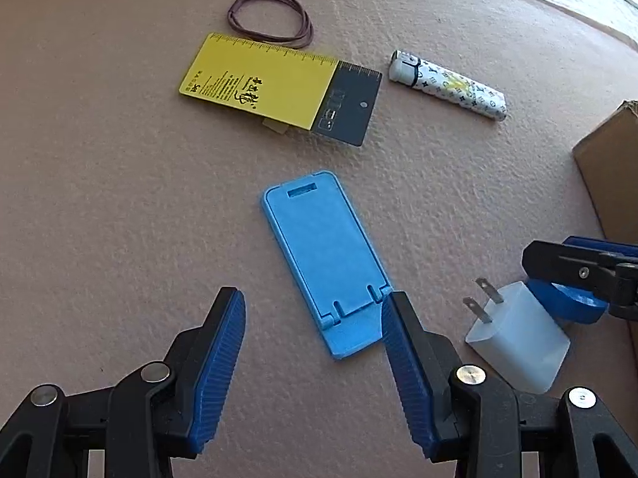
To put the white plug dead centre, is aiming the camera a bit more to the right the correct fix?
(A) yes
(B) no
A
Which is horizontally closer to the right edge of the image, the yellow ruler card @ x=277, y=85 or the white plug?
(A) the yellow ruler card
(B) the white plug
B
